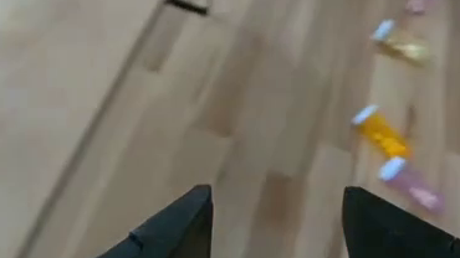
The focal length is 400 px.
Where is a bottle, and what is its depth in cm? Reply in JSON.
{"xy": [368, 120], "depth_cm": 42.2}
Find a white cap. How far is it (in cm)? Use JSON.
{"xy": [391, 169], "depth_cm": 40.2}
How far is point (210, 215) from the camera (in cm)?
9.6
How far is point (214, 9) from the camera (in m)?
0.473
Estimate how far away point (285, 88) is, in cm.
43.7
